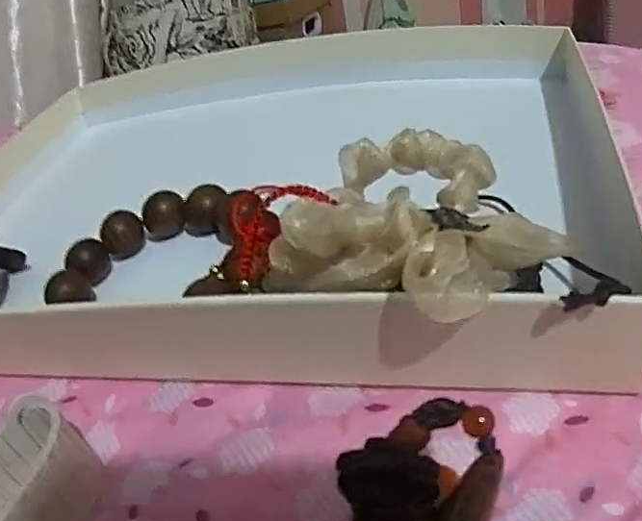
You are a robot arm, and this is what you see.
Q1. I want to know how far the tray at (x=218, y=346) is from the cream scrunchie at (x=410, y=226).
A1. They're about 62 millimetres apart.

Q2. Estimate the distance between the camera and the surface at (x=53, y=98).
A2. Close to 759 millimetres.

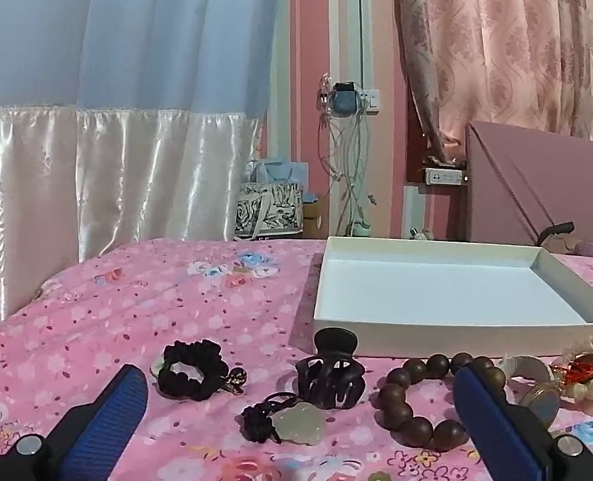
Q3. I want to know how far the pale drape at (x=27, y=30) is from the surface at (x=397, y=335).
A3. They're about 515 millimetres apart.

Q4. Estimate the distance between the camera and the surface at (x=256, y=356).
A4. Close to 298 millimetres.

